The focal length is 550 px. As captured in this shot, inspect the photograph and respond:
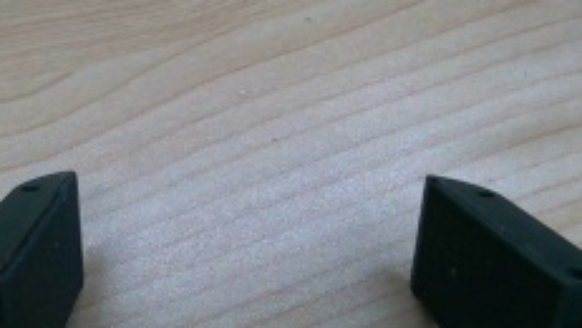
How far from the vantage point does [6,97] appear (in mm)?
123

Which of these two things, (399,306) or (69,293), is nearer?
(69,293)

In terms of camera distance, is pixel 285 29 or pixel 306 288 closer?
pixel 306 288

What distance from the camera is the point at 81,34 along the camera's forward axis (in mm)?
136

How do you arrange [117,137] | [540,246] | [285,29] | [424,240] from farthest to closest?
[285,29] → [117,137] → [424,240] → [540,246]

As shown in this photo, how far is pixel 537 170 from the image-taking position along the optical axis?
13.7cm

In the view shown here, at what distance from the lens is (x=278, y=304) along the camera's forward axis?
0.362ft

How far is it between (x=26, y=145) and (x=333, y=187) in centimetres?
7.1

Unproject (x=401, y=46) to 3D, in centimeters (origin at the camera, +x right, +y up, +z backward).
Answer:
(2.8, 3.0, -15.0)

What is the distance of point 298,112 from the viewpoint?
0.135 m

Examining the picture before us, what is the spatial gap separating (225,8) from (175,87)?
0.029m

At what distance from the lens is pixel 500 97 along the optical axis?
146 millimetres

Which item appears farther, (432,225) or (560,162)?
(560,162)

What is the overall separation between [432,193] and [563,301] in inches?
1.15

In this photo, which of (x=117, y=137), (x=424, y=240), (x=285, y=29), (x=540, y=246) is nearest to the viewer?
(x=540, y=246)

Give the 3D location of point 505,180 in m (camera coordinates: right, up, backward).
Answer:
(0.048, -0.004, -0.134)

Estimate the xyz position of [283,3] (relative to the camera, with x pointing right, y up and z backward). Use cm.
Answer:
(-0.3, 4.3, -15.2)

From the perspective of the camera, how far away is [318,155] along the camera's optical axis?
130 millimetres

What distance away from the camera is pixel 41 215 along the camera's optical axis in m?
0.073

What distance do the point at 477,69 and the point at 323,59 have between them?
3.9cm

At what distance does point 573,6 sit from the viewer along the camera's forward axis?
0.166 m

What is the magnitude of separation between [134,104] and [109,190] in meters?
0.024

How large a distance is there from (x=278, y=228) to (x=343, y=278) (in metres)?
0.017
